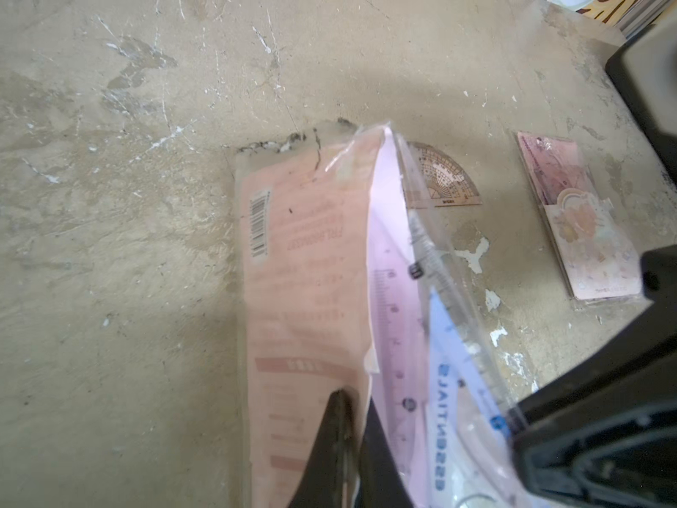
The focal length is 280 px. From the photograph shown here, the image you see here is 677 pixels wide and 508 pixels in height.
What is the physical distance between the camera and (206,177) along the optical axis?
0.554 ft

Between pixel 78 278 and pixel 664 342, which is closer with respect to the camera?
pixel 664 342

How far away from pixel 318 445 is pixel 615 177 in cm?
42.8

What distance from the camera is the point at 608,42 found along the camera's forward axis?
46.6 centimetres

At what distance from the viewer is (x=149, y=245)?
148 millimetres

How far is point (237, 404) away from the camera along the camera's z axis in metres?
0.137

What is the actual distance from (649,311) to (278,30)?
0.904ft

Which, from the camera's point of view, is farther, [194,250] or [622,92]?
[622,92]

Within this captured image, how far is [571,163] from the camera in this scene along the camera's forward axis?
0.960 feet

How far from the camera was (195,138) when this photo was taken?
0.175m

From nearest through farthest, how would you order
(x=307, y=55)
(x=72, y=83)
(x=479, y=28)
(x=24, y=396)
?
(x=24, y=396), (x=72, y=83), (x=307, y=55), (x=479, y=28)

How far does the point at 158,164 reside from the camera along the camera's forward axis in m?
0.162

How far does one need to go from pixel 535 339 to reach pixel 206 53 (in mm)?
300

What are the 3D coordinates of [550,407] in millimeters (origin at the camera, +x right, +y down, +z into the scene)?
(63, 42, 81)

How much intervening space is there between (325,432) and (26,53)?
0.235 m

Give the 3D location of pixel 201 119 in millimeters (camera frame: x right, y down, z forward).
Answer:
(-85, -79, 181)

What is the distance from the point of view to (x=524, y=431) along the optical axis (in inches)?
3.16
